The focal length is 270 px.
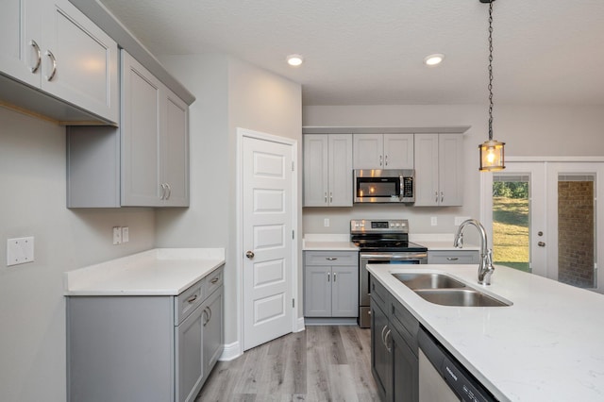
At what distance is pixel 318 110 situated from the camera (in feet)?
12.3

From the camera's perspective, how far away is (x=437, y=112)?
3732 millimetres

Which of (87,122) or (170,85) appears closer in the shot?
(87,122)

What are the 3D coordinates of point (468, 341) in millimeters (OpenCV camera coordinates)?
(558, 470, 920)

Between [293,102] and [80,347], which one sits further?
[293,102]

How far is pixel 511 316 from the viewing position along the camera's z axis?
1.12m

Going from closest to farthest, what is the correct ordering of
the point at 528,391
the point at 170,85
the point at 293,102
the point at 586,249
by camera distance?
1. the point at 528,391
2. the point at 170,85
3. the point at 293,102
4. the point at 586,249

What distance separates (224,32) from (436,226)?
3320mm

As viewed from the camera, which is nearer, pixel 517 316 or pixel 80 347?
pixel 517 316

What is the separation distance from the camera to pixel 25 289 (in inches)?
52.3

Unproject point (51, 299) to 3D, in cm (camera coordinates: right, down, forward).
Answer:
(-133, 52, 145)

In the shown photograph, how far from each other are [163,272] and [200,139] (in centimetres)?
118

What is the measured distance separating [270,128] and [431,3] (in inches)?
63.5

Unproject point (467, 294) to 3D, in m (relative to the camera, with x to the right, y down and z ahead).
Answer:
(0.95, 0.54, 1.57)

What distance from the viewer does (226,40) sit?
88.6 inches

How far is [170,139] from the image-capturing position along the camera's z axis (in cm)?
211

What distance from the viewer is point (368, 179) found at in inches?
135

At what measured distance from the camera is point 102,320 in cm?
153

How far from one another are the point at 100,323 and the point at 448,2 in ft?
9.57

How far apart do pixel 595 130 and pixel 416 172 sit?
8.50 feet

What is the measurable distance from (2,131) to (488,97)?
14.5ft

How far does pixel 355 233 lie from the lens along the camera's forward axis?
3.60m

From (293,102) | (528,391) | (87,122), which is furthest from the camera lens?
(293,102)
